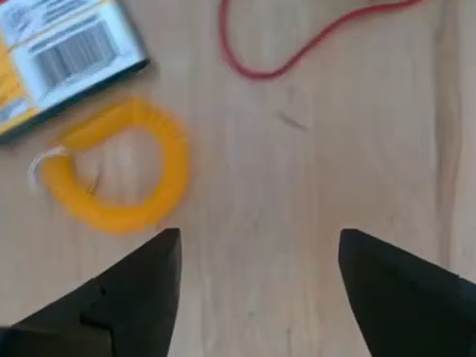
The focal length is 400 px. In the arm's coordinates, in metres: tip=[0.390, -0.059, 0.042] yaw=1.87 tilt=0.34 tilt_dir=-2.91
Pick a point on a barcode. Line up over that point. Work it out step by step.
Barcode: pixel (75, 56)
Spot straight below the gripper: (250, 222)
Error right in the picture: about -0.062 m
Error up in the picture: about 0.060 m
Picture right, in the arm's axes = (cos(yaw), sin(yaw)) = (cos(1.87), sin(1.87)) = (-0.295, 0.956)
Picture up, in the arm's axes = (-sin(yaw), cos(yaw)) = (-0.956, -0.295)
Move = error right * picture right + error up * picture up = -0.062 * (-0.295, 0.956) + 0.060 * (-0.956, -0.295) = (-0.039, -0.077) m
Goal = tip + move = (0.390, -0.059) + (-0.039, -0.077) = (0.351, -0.136) m
Distance to move = sqrt((-0.039)^2 + (-0.077)^2) = 0.086 m
Lined up before moving (within 0.02 m)? 0.086 >= 0.02, so no
